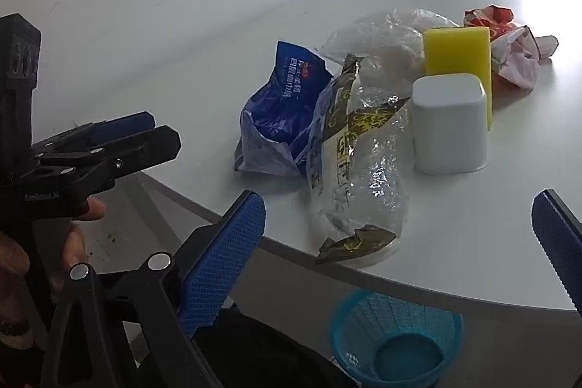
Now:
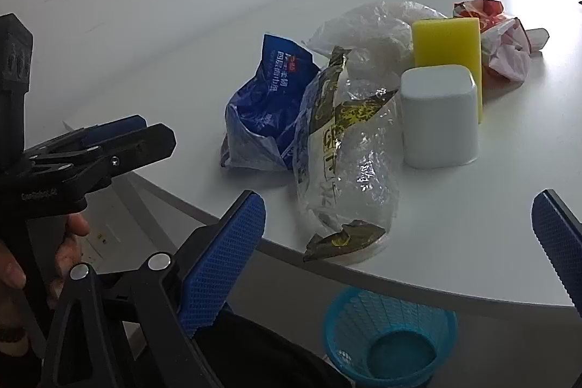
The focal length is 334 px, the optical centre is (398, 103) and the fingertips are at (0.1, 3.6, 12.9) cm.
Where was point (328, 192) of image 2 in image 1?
[341, 197]
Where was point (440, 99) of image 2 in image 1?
[450, 107]
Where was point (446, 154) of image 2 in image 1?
[456, 161]
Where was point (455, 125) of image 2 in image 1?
[465, 133]
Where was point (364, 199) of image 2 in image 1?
[376, 204]
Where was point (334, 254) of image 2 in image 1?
[346, 257]
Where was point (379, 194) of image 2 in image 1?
[390, 200]
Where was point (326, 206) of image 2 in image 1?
[339, 210]
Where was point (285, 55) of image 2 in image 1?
[298, 62]
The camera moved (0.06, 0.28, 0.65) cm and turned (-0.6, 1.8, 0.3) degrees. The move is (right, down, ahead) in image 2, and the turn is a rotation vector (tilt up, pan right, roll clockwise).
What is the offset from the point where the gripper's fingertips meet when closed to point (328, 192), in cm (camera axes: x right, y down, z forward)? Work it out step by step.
Match in image 1: (341, 197)
Lens distortion: small
Without the rotation = (341, 197) rotated by (0.6, -1.8, -0.3) degrees = (331, 194)
Shift in x = 331 − 328 = 3 px, too small to triangulate
Depth by eye ≈ 18.8 cm
Right of the camera ≈ -4.1 cm
Down from the camera ≈ 5.3 cm
From the fingertips = (right, down, depth) − fingertips = (-4.1, 5.3, 18.8) − (0.1, 3.6, 12.9) = (-4.2, 1.7, 5.9) cm
Between the fingers? no
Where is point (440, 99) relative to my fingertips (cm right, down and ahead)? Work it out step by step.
Match in image 1: (450, 107)
Lens distortion: small
Without the rotation = (450, 107) rotated by (0.6, -1.8, -0.3) degrees = (439, 103)
Shift in y = 103 − 99 = 4 px, too small to triangulate
Depth by eye ≈ 21.8 cm
Right of the camera = (x − centre x) × depth ÷ focal length = (440 − 398) × 21.8 ÷ 334 = 2.7 cm
Down from the camera = (y − centre y) × depth ÷ focal length = (99 − 103) × 21.8 ÷ 334 = -0.3 cm
From the fingertips = (right, down, depth) − fingertips = (2.7, -0.3, 21.8) − (0.1, 3.6, 12.9) = (2.6, -3.9, 8.9) cm
Between the fingers? no
